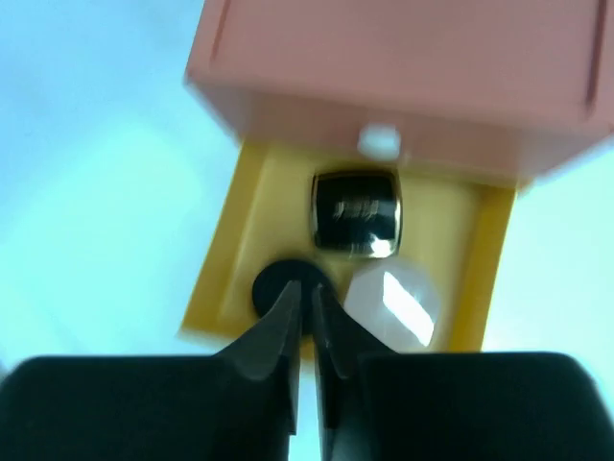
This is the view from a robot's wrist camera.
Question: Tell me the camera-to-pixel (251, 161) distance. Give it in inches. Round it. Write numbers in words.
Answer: Eleven inches.

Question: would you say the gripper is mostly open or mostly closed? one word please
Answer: closed

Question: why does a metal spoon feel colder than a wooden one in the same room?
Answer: metal conducts heat away from your hand faster than wood does.

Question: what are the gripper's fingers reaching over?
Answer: an open drawer

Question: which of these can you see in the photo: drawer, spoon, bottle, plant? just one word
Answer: drawer

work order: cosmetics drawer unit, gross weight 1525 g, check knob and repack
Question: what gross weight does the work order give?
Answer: 1525 g

